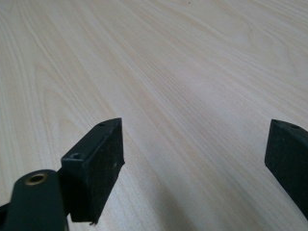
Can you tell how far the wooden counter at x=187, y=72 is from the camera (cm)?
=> 17.3
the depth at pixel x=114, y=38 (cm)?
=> 21.8
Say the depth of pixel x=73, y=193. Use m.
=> 0.069
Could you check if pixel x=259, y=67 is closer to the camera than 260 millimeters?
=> Yes
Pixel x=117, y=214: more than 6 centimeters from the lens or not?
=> Yes
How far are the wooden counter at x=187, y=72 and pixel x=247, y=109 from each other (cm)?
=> 5.8
